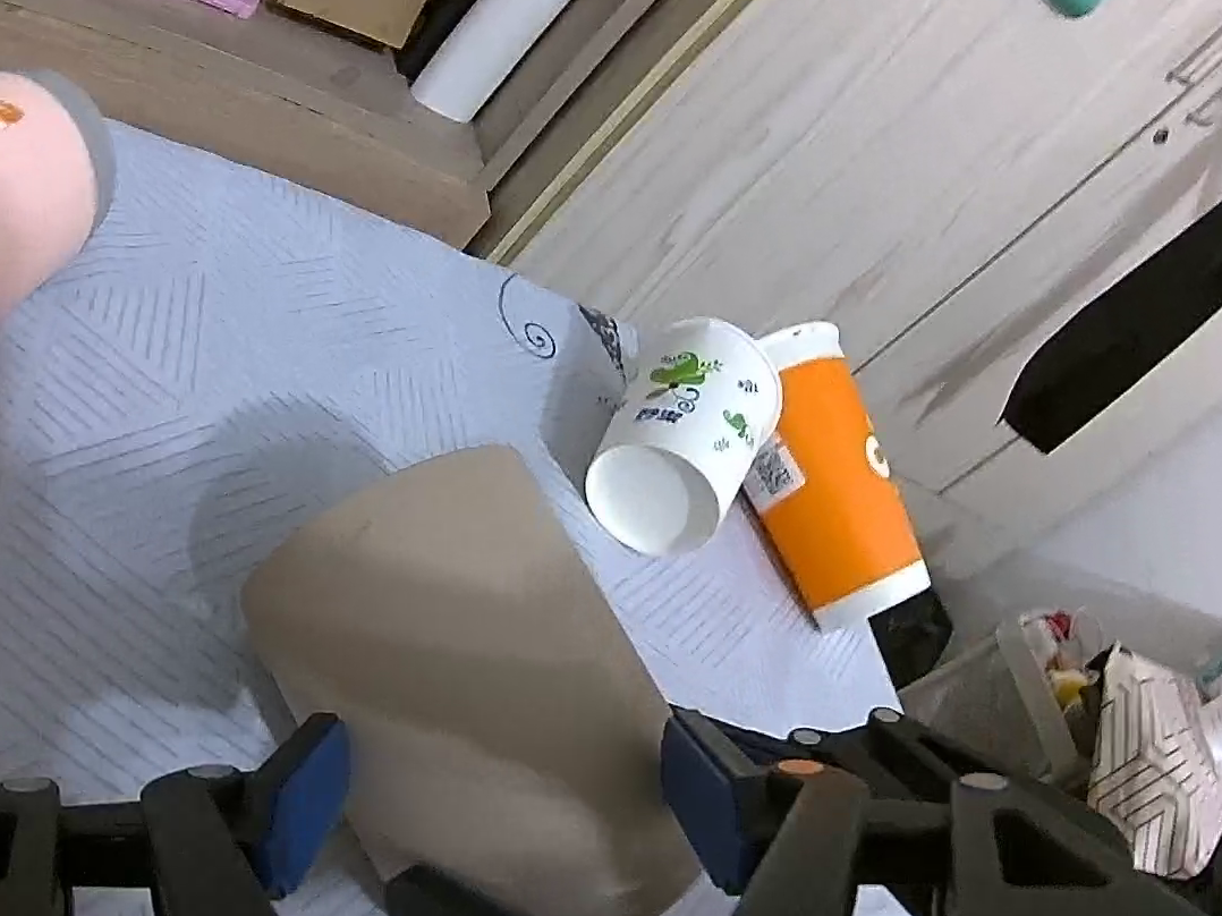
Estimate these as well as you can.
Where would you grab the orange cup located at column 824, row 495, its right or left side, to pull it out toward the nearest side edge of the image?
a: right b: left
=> a
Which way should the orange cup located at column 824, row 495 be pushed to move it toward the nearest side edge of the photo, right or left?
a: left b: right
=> b
